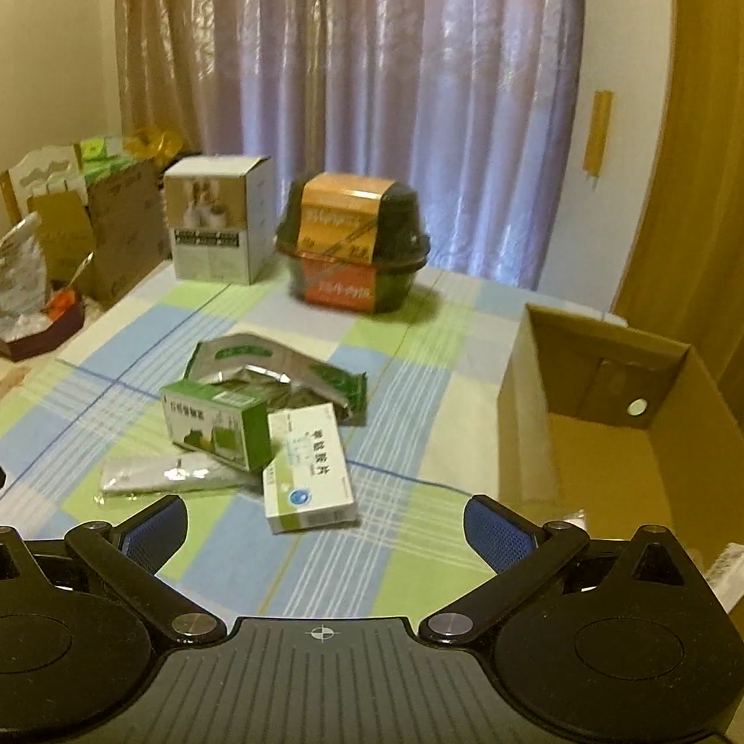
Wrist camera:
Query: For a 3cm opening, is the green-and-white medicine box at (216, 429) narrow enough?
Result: No.
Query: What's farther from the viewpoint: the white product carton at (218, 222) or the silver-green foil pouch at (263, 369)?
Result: The farther one is the white product carton.
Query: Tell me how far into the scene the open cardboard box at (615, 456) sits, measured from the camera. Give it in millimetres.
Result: Around 396mm.
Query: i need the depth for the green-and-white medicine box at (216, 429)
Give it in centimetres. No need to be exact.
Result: Roughly 36cm from the viewpoint.
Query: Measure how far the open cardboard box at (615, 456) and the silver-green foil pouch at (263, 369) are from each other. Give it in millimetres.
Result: It comes to 388mm.
